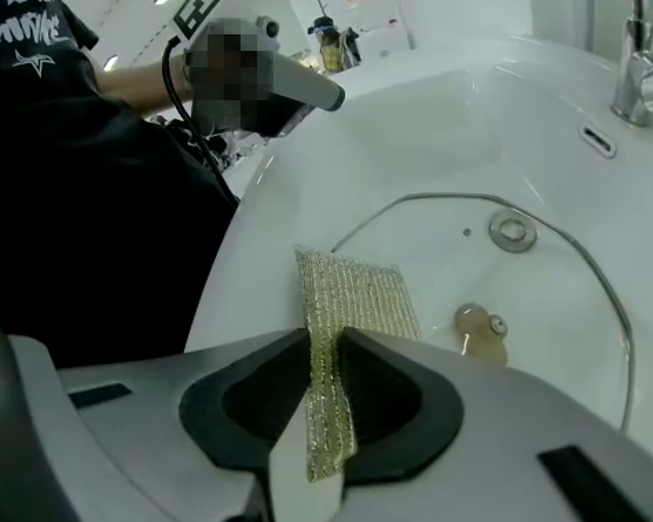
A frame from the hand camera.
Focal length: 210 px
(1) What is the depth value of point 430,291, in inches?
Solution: Close to 9.4 in.
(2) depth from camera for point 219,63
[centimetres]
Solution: 11.6 cm from the camera.
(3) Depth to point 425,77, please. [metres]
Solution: Around 0.287 m.
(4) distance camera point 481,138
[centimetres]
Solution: Depth: 29.4 cm.
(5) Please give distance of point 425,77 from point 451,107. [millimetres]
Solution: I get 80 mm.
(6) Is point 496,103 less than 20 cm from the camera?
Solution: no
